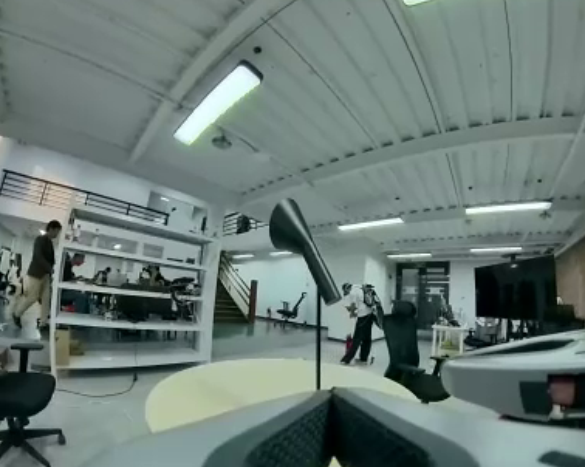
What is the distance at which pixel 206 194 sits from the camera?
4.10 metres

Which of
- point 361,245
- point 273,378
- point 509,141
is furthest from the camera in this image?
point 361,245

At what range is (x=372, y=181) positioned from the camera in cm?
344.5

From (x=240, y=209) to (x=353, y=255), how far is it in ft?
9.36

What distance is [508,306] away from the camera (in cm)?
216.2

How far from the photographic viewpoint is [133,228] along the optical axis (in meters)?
3.06

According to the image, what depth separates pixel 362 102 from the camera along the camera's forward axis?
2066 millimetres

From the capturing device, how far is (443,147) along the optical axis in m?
2.17

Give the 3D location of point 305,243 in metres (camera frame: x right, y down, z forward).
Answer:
(0.036, 0.028, 0.660)

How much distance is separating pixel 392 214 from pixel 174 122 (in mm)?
3988

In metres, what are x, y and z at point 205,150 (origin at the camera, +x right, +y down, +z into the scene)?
(-1.191, -1.135, 3.155)

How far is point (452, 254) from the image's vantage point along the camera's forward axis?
463.6cm

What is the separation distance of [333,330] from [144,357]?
4.65m

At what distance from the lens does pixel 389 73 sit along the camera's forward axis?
168.7 centimetres

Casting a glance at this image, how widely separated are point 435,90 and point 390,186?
186.7 cm

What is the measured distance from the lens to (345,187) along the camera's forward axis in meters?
3.76

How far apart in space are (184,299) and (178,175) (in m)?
2.01

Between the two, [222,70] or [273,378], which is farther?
[222,70]

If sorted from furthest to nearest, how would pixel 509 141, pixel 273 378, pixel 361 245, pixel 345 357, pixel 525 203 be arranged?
pixel 361 245, pixel 345 357, pixel 525 203, pixel 509 141, pixel 273 378

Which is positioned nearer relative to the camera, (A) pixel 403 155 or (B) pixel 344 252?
(A) pixel 403 155

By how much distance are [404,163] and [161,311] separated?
13.893 ft

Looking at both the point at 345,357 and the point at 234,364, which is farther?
the point at 345,357

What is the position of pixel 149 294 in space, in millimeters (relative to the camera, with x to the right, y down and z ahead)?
(-1934, 749, 2888)
